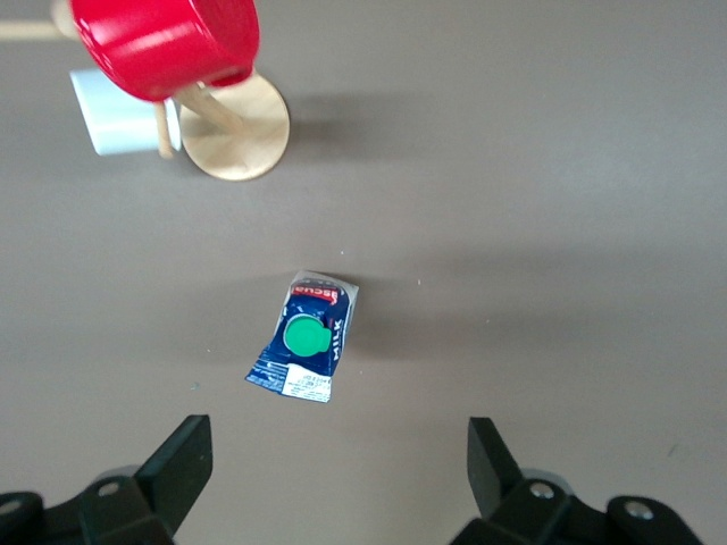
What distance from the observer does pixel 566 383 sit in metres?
0.560

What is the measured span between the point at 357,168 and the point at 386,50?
136mm

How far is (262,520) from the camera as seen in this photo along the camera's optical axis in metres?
0.587

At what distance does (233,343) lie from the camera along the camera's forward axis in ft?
1.801

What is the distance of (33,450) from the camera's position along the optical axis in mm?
568

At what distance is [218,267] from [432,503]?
0.416 metres

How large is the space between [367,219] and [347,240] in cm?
3.5

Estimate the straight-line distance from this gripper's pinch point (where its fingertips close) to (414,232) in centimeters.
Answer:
39.0

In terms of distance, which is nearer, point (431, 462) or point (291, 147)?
point (291, 147)

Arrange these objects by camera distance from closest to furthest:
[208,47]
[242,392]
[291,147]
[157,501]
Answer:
[157,501] < [208,47] < [291,147] < [242,392]

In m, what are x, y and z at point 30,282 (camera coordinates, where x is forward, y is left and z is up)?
(0.534, 0.413, -0.006)

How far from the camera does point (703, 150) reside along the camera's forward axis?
1.701 ft

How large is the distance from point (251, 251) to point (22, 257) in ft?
0.917

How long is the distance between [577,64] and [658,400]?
0.431 meters

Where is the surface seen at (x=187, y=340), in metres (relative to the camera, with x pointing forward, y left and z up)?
(0.548, 0.224, -0.078)

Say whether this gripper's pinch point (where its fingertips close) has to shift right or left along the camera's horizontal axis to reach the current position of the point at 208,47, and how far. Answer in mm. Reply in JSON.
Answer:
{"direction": "left", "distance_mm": 74}

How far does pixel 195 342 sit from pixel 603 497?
0.574 m

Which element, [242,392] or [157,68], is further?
[242,392]

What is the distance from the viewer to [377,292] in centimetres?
54.1

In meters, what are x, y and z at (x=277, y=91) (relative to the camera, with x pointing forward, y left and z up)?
(0.502, 0.102, 0.213)

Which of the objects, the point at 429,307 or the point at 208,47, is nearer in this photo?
the point at 208,47

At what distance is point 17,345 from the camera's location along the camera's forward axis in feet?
1.793

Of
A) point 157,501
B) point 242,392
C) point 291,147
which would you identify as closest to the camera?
point 157,501

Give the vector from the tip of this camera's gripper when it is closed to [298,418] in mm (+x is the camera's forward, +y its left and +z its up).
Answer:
(401, 78, -119)

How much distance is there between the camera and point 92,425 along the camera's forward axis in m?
0.564

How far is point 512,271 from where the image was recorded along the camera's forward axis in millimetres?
538

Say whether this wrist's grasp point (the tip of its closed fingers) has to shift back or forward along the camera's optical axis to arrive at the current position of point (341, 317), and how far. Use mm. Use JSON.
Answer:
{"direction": "forward", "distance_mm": 252}
